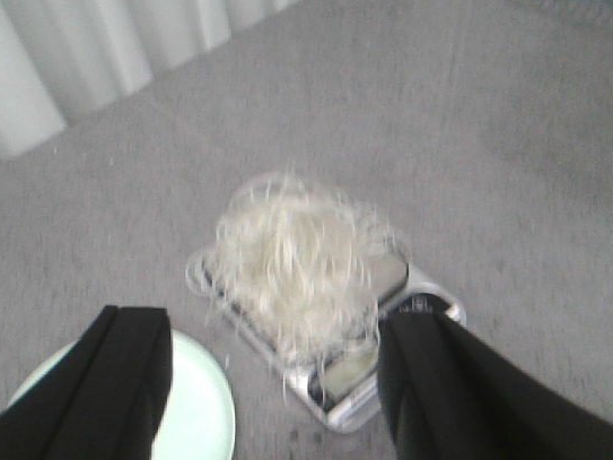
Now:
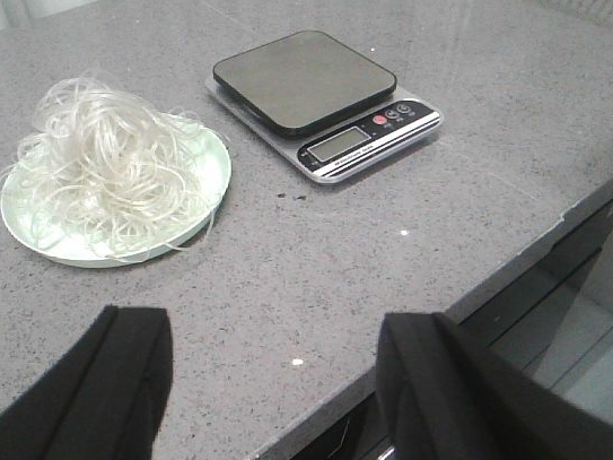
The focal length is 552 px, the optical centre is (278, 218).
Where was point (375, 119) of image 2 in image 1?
hidden
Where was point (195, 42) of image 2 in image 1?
[178, 189]
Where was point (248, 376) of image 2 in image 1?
out of view
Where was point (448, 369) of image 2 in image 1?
on the gripper
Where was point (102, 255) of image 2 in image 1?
out of view
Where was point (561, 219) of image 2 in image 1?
hidden
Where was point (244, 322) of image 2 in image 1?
out of view
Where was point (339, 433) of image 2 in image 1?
out of view
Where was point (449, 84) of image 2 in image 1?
[464, 240]
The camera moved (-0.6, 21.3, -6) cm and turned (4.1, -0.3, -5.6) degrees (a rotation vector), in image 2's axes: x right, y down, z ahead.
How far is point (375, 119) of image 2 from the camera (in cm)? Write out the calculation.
Match in image 1: hidden, so can't triangulate
Estimated depth ≈ 49.4 cm
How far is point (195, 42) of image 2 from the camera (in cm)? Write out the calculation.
Match in image 1: (178, 189)
Lens distortion: small
Corrected for the turn = (178, 189) rotated by (-4.1, 0.3, 5.6) degrees = (183, 219)
Shift in y = 219 − 42 = 177 px
Pixels from centre = 219 − 218 = 1 px
Depth = (focal length × move down − pixels from centre × move ahead) / shift = (552 × 21.3 − 1 × (-6)) / 177 = (11757.6 − (-6)) / 177 = 11763.6 / 177 = 66.5 cm
